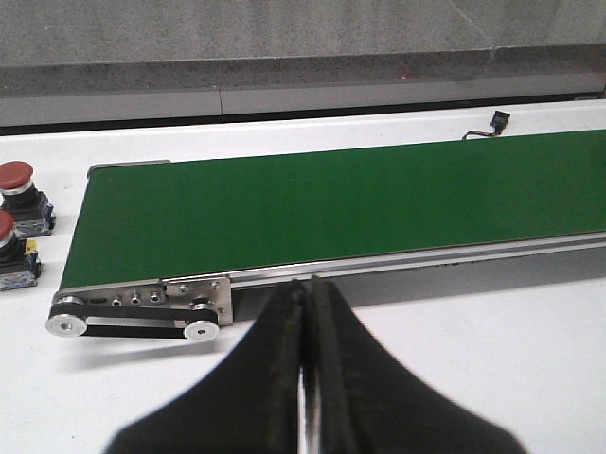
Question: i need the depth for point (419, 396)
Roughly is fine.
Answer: 7 cm

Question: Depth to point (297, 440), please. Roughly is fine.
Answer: 8 cm

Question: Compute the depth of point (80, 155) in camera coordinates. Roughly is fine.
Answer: 58 cm

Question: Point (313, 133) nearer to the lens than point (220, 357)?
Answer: No

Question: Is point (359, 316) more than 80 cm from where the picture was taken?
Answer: No

